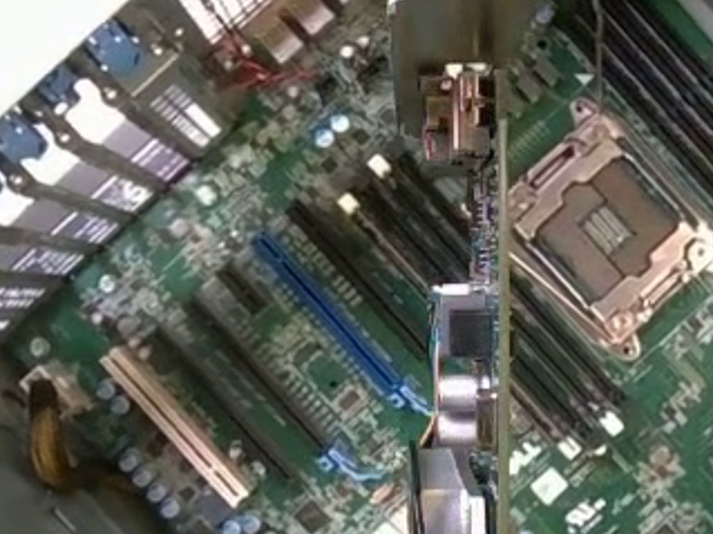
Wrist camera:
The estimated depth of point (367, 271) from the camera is 38.8 centimeters.
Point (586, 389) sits 38.3 centimeters from the camera.
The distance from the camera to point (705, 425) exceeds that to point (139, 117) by 7.8 centimeters.
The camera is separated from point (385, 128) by 39.3 centimeters.
